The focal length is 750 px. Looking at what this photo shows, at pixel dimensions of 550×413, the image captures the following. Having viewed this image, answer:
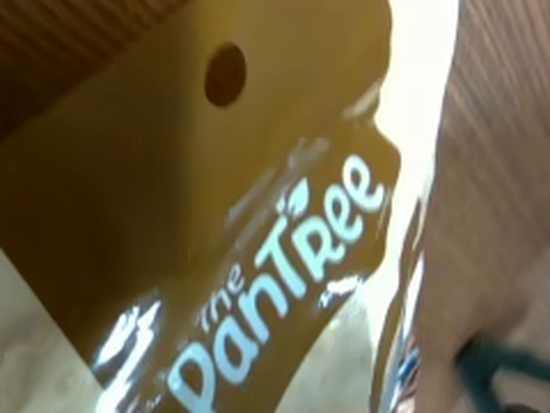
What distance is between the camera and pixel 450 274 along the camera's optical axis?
9.69 inches

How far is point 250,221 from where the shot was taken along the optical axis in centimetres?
13.8

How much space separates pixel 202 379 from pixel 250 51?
63 mm

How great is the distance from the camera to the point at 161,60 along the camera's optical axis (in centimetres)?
11.0

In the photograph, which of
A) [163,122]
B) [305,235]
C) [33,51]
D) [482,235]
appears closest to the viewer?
[33,51]

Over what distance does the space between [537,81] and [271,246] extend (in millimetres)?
109

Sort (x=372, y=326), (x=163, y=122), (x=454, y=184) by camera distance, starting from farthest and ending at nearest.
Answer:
(x=454, y=184) → (x=372, y=326) → (x=163, y=122)

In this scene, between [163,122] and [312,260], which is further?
[312,260]

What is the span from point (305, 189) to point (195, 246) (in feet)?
0.09

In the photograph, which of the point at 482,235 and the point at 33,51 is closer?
the point at 33,51

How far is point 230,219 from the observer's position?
0.440 ft

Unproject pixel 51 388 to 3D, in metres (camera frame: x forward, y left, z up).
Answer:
(0.117, 0.036, -0.030)

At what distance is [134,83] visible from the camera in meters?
0.11

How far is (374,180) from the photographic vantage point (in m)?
0.17

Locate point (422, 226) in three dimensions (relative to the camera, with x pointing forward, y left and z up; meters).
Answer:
(0.213, -0.038, -0.005)

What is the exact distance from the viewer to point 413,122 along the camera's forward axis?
0.17m

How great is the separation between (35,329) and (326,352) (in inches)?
3.15

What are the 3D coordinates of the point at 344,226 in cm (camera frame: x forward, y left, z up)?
(16.2, -1.4, -0.4)

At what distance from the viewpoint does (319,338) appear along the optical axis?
0.560ft

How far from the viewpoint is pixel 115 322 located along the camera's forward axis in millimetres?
124

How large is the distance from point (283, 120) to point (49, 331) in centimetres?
5.5

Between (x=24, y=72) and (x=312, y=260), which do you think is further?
(x=312, y=260)

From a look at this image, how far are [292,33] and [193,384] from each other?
67mm
